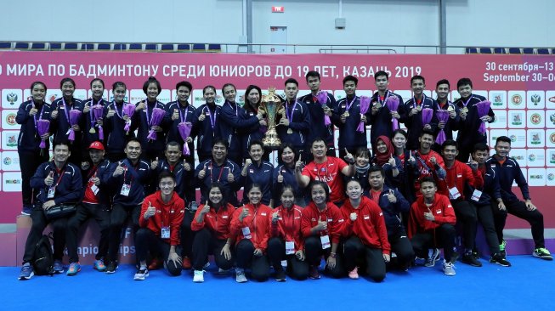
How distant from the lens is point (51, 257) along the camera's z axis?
187 inches

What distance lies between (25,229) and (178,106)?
249cm

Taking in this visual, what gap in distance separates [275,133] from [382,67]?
3.60m

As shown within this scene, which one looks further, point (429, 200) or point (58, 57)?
point (58, 57)

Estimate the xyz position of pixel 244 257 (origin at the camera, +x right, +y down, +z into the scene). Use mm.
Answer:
(-376, 1163, 4543)

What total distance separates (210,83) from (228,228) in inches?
149

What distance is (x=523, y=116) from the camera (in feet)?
26.7

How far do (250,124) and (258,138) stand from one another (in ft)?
0.89

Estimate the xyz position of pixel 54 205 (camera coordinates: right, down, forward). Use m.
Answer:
(-2.72, 0.61, 4.89)

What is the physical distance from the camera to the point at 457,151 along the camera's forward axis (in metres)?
5.81

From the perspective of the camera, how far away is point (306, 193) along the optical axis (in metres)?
5.18

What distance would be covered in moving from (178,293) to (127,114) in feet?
8.46

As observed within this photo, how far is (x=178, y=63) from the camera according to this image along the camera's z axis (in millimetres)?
7684

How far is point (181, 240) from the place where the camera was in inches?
198

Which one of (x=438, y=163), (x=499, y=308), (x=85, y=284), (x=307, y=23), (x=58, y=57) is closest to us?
(x=499, y=308)

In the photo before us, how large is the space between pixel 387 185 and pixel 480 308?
1.88m

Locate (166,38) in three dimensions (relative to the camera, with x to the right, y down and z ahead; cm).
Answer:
(-338, -355, 1214)

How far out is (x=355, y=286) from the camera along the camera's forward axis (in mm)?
4309

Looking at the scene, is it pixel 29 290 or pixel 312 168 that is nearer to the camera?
pixel 29 290

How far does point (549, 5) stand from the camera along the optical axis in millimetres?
13031

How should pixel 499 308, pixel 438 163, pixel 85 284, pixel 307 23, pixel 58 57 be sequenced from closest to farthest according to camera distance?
pixel 499 308 → pixel 85 284 → pixel 438 163 → pixel 58 57 → pixel 307 23

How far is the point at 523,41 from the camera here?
514 inches

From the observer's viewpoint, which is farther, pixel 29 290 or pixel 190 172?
pixel 190 172
